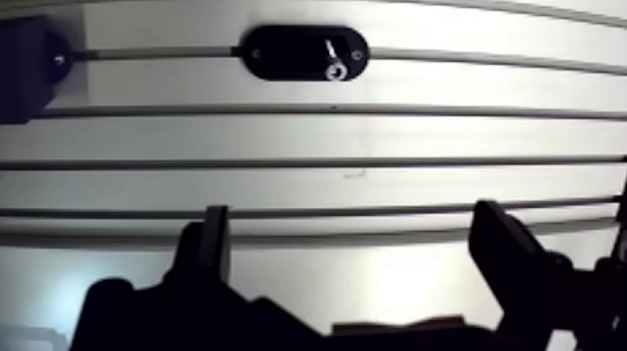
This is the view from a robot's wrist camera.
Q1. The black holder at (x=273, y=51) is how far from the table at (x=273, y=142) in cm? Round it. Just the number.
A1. 8

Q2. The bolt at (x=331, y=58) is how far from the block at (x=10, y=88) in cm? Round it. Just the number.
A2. 25

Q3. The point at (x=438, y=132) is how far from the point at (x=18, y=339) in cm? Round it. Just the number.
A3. 49

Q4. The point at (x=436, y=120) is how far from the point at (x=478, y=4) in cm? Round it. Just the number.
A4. 11

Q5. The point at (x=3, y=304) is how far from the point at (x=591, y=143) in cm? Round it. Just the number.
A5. 65

